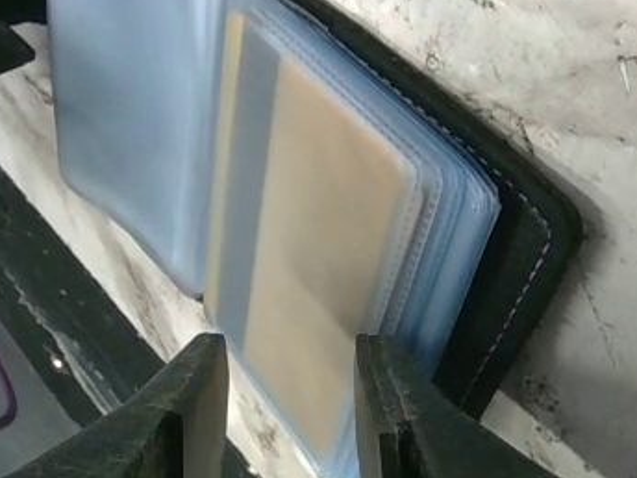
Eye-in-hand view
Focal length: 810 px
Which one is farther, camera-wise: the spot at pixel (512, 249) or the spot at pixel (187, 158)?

the spot at pixel (187, 158)

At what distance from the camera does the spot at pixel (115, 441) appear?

9.2 centimeters

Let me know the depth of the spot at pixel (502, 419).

15.0 centimeters

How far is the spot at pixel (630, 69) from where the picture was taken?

10.5 centimeters

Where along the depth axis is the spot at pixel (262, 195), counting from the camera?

16.7 centimeters

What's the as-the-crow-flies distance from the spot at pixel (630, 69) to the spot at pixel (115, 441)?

8.0 centimeters

